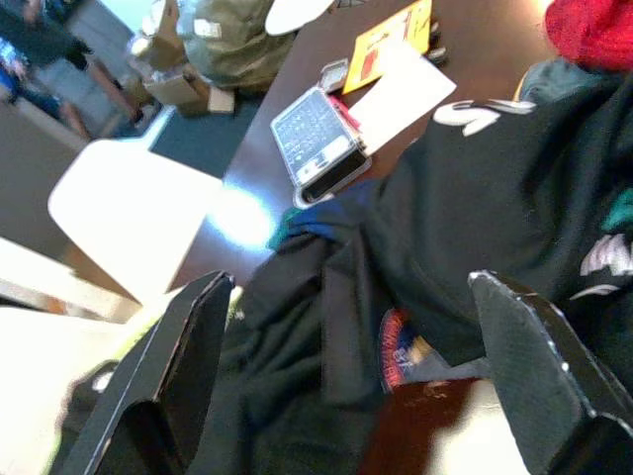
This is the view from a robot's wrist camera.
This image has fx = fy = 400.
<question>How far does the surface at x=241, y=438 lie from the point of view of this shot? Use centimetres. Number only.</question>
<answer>24.0</answer>
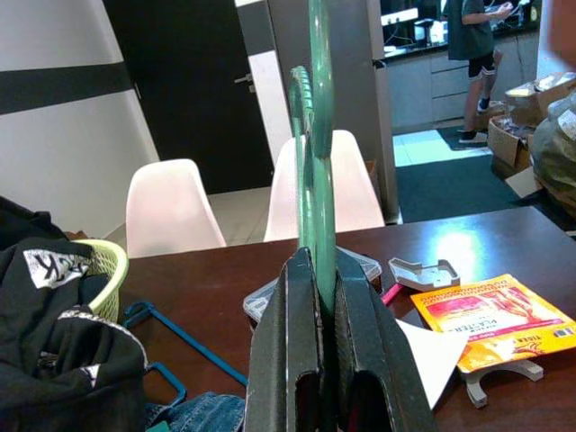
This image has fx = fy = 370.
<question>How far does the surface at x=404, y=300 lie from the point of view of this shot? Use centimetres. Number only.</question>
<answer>45.3</answer>
